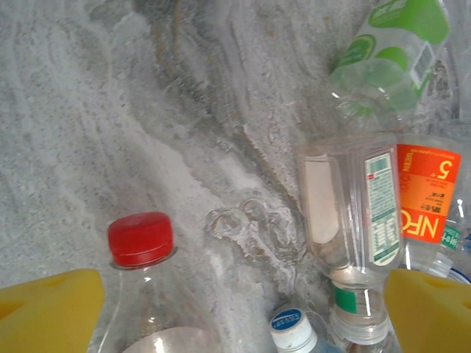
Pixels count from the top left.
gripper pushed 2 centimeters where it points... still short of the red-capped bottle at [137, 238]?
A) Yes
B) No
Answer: A
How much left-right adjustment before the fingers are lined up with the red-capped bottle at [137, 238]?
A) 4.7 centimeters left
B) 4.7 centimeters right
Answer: A
